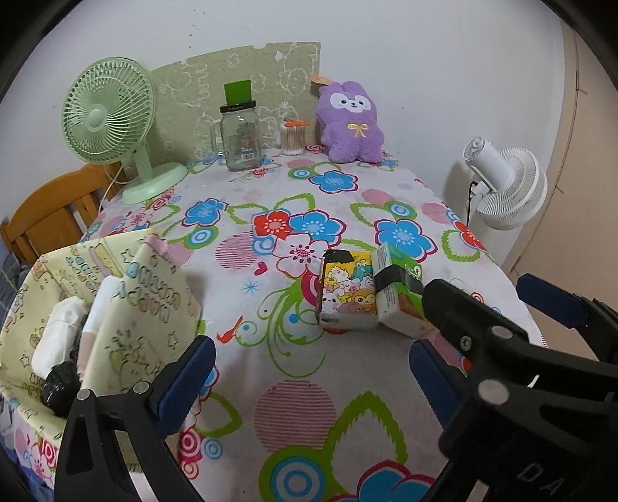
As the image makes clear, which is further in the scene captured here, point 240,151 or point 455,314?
point 240,151

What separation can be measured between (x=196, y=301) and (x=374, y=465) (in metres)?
0.193

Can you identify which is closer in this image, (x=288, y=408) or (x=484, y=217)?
(x=288, y=408)

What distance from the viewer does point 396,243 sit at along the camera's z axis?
0.883 ft

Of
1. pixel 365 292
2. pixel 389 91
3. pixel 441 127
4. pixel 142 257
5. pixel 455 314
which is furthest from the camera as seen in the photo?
pixel 441 127

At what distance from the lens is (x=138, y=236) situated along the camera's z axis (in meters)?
0.135

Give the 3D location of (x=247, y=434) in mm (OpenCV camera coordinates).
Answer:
(-45, 114, 133)

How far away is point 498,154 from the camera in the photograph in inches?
17.30

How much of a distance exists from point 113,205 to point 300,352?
54.5 centimetres

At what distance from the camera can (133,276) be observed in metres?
0.109

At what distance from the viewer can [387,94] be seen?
0.469m

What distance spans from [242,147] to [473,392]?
18.75 inches

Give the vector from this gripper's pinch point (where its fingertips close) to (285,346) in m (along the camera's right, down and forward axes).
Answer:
(-0.021, 0.027, 0.053)

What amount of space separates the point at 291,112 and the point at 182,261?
0.450 meters

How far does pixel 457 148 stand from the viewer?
59.0 centimetres

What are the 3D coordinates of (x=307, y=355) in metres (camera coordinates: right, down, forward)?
(-0.003, 0.067, 0.178)

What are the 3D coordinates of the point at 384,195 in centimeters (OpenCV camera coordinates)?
(11.5, -11.8, 35.2)

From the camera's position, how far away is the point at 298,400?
152 mm

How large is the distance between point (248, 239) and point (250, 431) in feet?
0.686

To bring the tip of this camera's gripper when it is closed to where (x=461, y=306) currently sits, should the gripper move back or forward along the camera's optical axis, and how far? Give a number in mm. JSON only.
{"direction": "back", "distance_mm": 56}

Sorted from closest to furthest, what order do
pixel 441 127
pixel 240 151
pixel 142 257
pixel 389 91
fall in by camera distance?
pixel 142 257 < pixel 240 151 < pixel 389 91 < pixel 441 127

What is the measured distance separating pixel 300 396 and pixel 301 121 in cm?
49.3

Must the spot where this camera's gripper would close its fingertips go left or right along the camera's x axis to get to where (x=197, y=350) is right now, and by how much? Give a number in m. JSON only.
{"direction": "left", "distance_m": 0.051}

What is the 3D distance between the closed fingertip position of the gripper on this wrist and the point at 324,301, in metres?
0.056

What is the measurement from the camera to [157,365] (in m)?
0.117

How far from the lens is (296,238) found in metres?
0.278

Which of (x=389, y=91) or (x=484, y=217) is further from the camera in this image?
(x=484, y=217)
